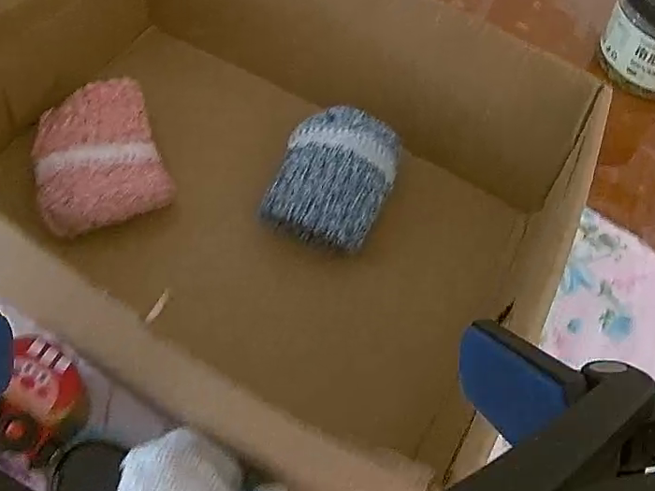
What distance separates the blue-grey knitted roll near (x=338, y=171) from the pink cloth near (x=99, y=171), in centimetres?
Around 11.9 centimetres
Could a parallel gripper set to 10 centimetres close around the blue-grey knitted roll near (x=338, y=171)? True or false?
True
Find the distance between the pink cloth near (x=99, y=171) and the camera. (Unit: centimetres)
Around 34.3 centimetres
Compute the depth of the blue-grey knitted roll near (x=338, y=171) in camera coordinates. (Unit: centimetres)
Around 34.5 centimetres
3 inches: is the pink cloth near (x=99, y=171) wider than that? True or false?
False
